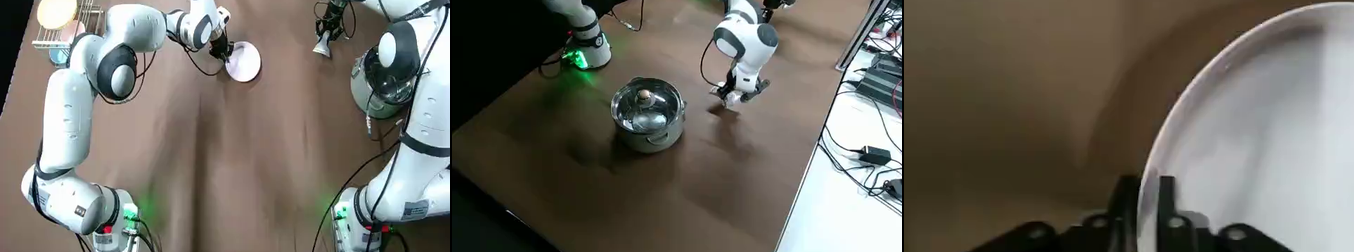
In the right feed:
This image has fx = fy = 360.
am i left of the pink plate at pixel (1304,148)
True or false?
True.
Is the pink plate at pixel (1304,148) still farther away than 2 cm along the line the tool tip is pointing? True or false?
True.
